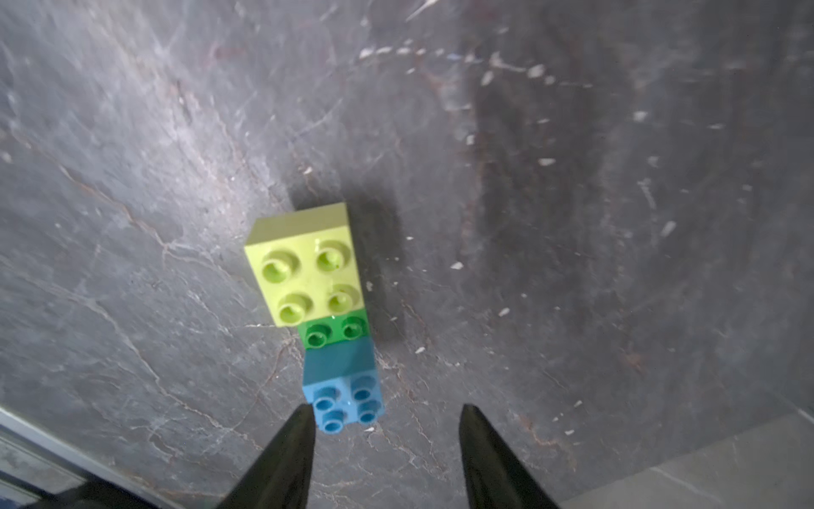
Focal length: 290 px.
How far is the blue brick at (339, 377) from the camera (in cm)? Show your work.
Actual size: about 3.6 cm
Edges: (333, 343), (348, 423)
Size in pixels = sqrt((348 - 333)^2 + (423 - 343)^2) = 81 px
Depth = focal length * actual size / size in pixels = 290 * 3.6 / 81 = 12.9 cm
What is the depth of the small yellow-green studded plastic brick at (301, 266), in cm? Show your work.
Actual size: about 3.0 cm
Edges: (255, 276), (354, 256)
Size in pixels = sqrt((354 - 255)^2 + (276 - 256)^2) = 101 px
Depth = focal length * actual size / size in pixels = 290 * 3.0 / 101 = 8.6 cm
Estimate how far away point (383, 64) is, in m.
0.102
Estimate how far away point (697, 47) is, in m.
0.119
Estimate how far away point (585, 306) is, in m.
0.189
